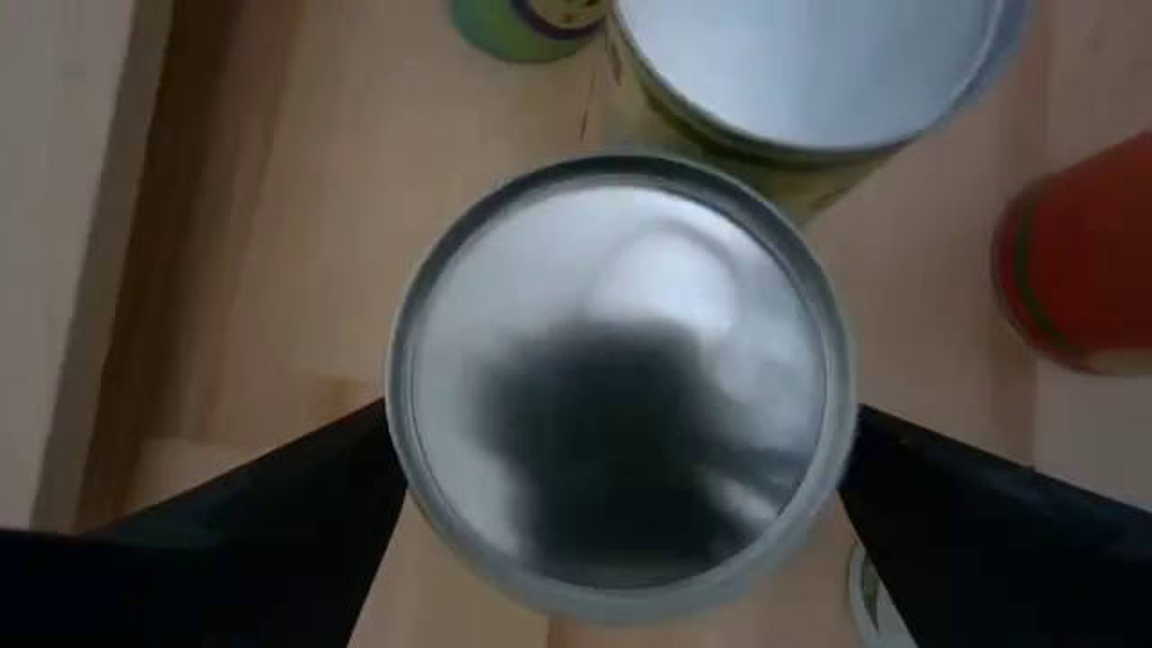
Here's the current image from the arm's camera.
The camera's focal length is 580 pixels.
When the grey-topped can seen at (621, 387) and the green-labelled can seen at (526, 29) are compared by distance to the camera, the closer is the grey-topped can.
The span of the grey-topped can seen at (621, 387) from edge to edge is 67 mm.
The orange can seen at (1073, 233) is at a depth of 154 mm.
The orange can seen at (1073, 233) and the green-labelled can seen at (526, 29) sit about 164 mm from each other.
